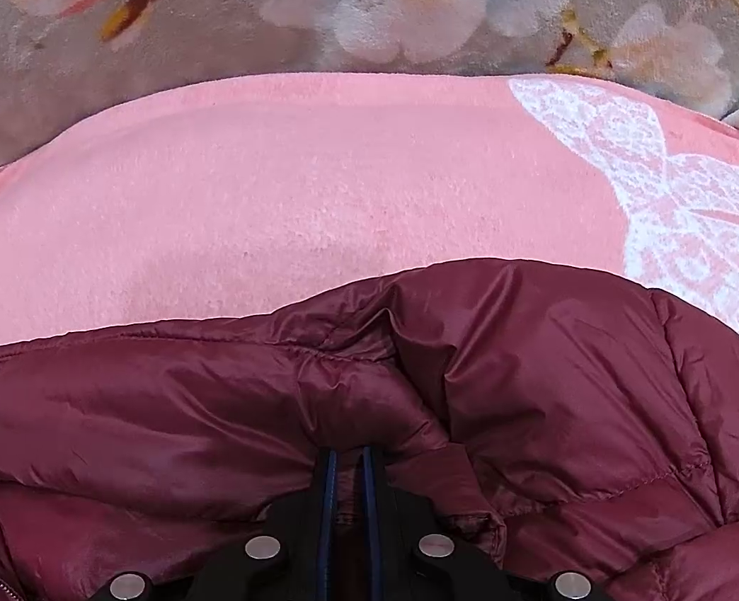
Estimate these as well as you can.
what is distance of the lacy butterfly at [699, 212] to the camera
127 mm, roughly.
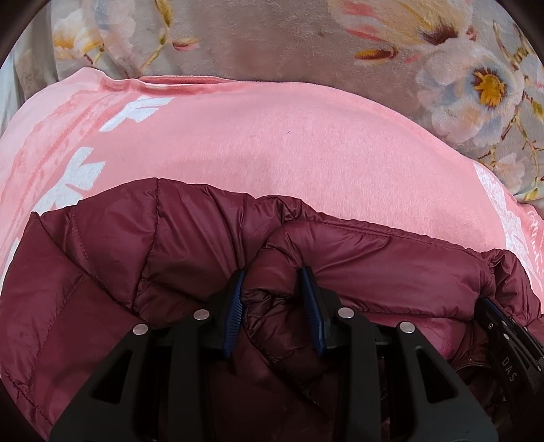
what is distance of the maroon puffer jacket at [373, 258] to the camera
115 mm, roughly.
